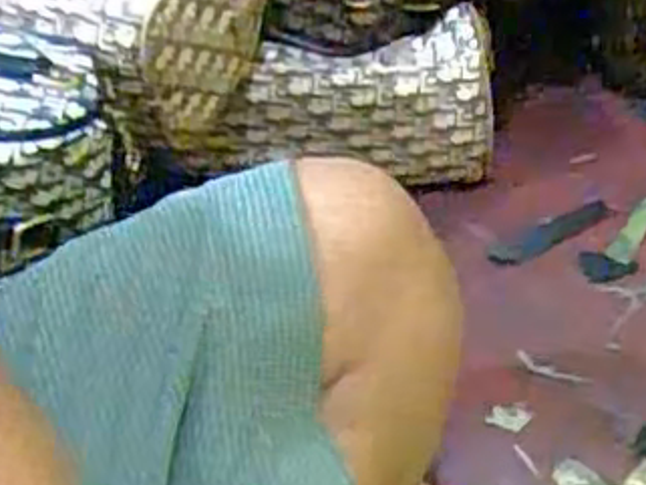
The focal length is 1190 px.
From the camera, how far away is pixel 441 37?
0.785 m

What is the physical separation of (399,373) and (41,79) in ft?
0.774

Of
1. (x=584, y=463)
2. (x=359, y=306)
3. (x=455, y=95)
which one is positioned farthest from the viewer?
(x=455, y=95)

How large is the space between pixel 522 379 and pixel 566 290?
3.13 inches

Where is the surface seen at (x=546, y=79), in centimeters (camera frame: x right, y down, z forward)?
(16.1, -11.8, 84.7)

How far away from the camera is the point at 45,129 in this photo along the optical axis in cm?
57.4

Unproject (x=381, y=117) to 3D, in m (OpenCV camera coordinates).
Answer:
(0.038, -0.082, 0.779)

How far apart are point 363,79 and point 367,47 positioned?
0.152 ft

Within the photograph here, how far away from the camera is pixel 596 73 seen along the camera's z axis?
2.799 feet

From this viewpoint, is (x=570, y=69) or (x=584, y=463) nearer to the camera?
(x=584, y=463)

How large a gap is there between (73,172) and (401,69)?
0.265m

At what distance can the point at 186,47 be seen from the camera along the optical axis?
0.676m

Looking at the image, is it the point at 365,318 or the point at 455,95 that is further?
the point at 455,95

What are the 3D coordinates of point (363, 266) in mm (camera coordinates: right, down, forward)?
(17, 10, 497)

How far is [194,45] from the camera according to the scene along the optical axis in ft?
2.240

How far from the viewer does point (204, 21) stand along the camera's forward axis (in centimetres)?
68.8

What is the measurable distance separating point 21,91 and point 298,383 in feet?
0.722

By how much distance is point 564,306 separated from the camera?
2.493ft

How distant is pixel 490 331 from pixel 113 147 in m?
0.271

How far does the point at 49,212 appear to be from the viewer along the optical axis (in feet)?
1.940

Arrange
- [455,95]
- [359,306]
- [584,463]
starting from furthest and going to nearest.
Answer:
[455,95], [584,463], [359,306]

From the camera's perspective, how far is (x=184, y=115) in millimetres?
706
